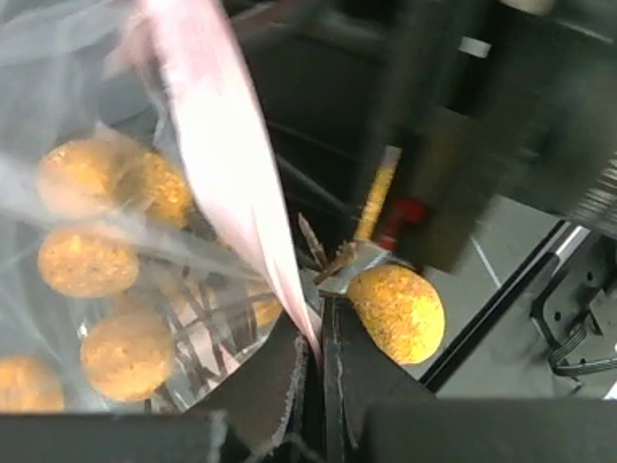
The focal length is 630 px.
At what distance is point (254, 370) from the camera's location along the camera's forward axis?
0.321 feet

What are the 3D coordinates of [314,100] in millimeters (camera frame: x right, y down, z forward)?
(1, -27, 130)

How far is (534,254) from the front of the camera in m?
0.40

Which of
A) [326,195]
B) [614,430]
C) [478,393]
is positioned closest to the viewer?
[614,430]

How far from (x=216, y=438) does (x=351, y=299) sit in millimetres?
102

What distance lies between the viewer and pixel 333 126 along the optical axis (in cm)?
13.3

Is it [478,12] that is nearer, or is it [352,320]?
[478,12]

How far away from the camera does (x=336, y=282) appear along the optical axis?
5.60 inches

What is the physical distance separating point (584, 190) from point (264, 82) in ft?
0.22

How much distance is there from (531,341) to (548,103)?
32.3 cm

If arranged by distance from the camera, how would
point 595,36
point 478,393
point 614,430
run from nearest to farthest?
1. point 614,430
2. point 595,36
3. point 478,393

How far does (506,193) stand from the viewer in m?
0.13

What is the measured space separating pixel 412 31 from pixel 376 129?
0.072 ft

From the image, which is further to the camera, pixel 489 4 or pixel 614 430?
pixel 489 4

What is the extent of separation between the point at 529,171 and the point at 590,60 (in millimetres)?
23

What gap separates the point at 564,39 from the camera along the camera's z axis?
90mm

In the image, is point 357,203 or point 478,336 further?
point 478,336

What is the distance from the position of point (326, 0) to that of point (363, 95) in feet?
0.07

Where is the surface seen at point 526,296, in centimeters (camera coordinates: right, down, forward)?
(13.7, 4.1, 39.0)

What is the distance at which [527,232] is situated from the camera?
15.55 inches

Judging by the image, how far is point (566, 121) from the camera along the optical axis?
111mm

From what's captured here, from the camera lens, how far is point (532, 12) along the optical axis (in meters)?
0.09

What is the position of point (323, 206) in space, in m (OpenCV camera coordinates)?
(0.004, -0.006, 0.140)
